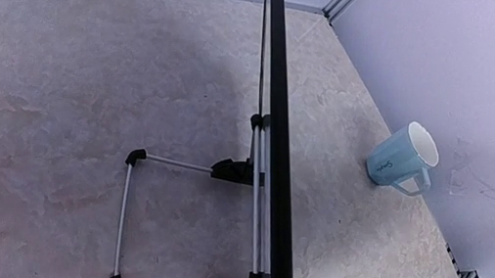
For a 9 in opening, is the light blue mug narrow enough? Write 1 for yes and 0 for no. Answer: 1
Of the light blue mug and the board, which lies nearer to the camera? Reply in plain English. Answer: Looks like the board.
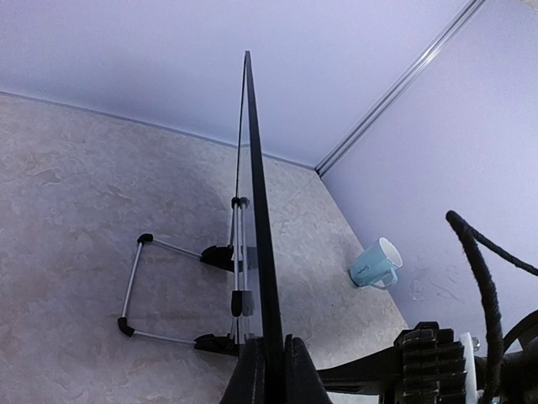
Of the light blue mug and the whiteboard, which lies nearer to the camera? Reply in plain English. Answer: Looks like the whiteboard.
